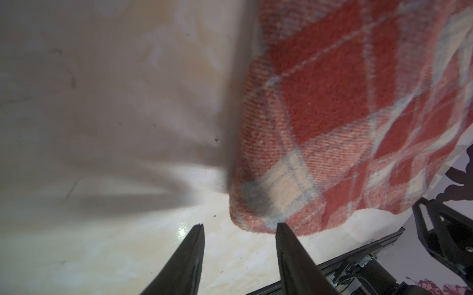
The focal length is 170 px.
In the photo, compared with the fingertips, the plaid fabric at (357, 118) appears higher.
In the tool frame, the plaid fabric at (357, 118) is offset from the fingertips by 60 millimeters right, 61 millimeters up and 17 millimeters forward.
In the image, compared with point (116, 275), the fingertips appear higher.
